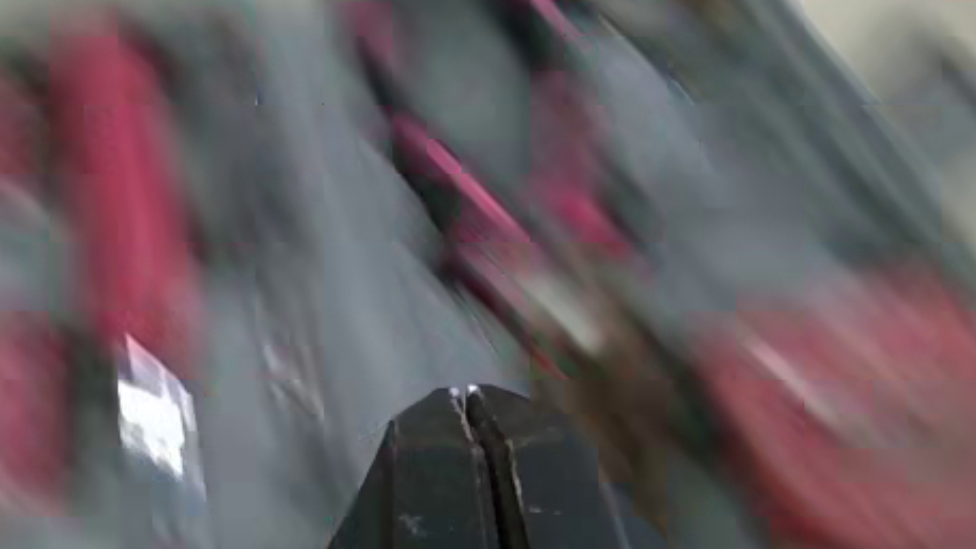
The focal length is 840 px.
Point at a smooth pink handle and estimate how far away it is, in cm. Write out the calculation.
Pixel: (127, 204)
Edge pixels: (73, 212), (183, 193)
Size in pixels = sqrt((183 - 73)**2 + (212 - 193)**2) = 112 px
Physical size ~ 2.5 cm
Distance = focal length * physical size / size in pixels = 840 * 2.5 / 112 = 18.8 cm
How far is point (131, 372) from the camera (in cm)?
17.0
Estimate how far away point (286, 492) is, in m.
0.156
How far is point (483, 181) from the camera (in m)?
0.190
